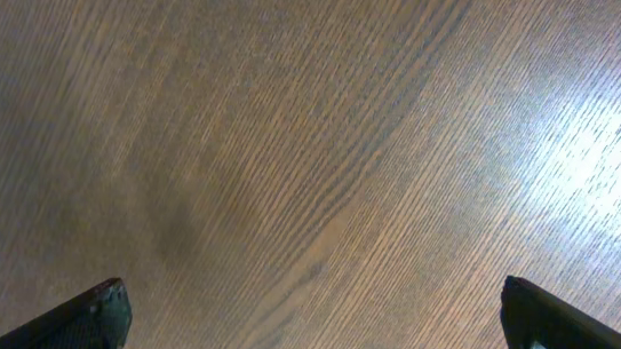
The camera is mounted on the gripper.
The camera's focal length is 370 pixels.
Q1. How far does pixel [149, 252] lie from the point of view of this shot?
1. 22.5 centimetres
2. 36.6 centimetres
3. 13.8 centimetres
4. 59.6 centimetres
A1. 1. 22.5 centimetres

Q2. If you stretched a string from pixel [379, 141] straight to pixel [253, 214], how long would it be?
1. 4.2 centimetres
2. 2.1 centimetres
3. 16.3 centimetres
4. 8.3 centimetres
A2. 4. 8.3 centimetres

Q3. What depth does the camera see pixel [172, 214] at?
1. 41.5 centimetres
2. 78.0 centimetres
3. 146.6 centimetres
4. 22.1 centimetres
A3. 4. 22.1 centimetres

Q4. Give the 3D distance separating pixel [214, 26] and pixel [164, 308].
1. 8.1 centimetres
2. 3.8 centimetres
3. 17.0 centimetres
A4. 3. 17.0 centimetres

